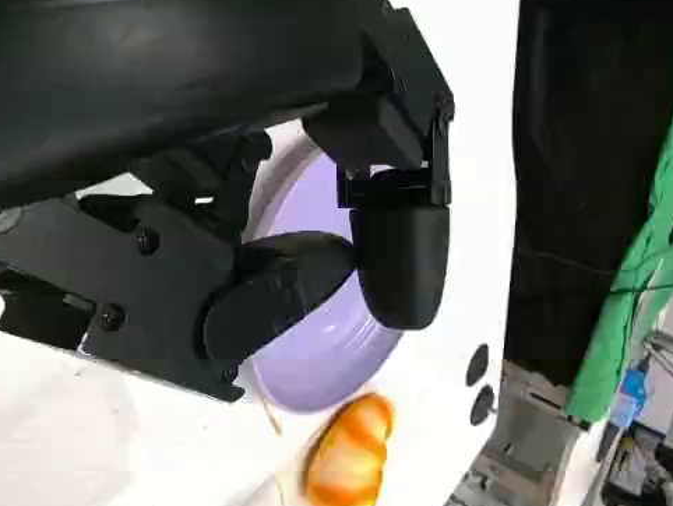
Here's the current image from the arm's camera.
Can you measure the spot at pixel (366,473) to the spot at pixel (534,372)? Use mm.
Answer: 712mm
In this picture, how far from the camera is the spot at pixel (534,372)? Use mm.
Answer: 1045mm
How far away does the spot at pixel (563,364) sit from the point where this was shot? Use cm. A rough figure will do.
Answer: 100cm
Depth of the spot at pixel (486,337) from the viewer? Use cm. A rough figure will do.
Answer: 68cm
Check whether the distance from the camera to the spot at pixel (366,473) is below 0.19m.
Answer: No
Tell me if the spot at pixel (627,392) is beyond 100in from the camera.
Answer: No
